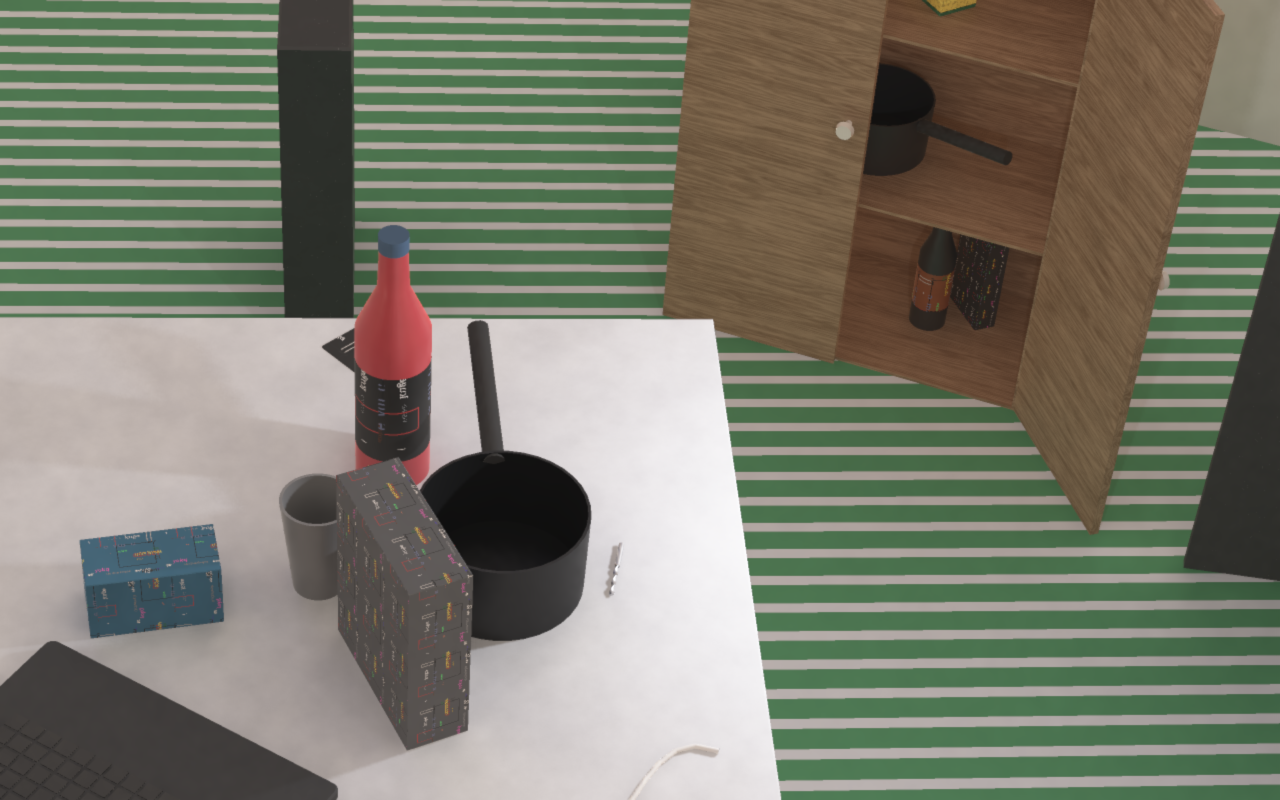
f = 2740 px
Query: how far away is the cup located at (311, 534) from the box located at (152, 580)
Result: ~0.15 metres.
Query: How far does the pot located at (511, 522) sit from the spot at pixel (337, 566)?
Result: ~0.24 metres.
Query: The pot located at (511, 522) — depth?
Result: ~2.75 metres.
